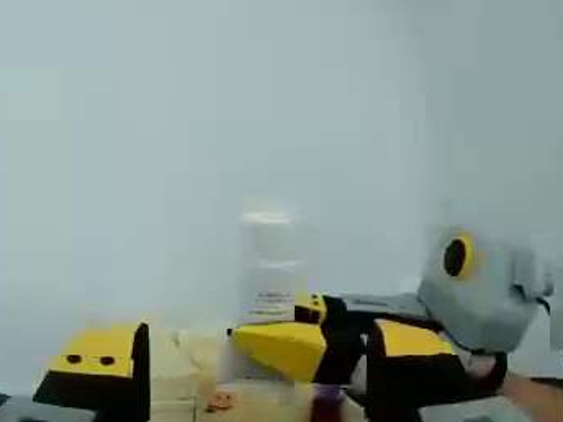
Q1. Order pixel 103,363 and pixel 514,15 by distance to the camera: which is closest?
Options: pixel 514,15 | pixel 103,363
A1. pixel 103,363

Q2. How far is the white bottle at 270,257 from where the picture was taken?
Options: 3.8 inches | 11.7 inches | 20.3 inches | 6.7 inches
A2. 6.7 inches

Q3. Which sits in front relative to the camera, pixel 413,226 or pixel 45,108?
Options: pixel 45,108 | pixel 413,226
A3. pixel 45,108

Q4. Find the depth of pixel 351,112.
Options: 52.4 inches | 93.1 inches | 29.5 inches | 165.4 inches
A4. 29.5 inches

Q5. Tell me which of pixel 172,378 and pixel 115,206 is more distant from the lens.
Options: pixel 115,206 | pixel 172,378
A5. pixel 115,206

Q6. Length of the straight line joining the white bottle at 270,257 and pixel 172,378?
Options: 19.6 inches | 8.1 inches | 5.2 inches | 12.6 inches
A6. 8.1 inches

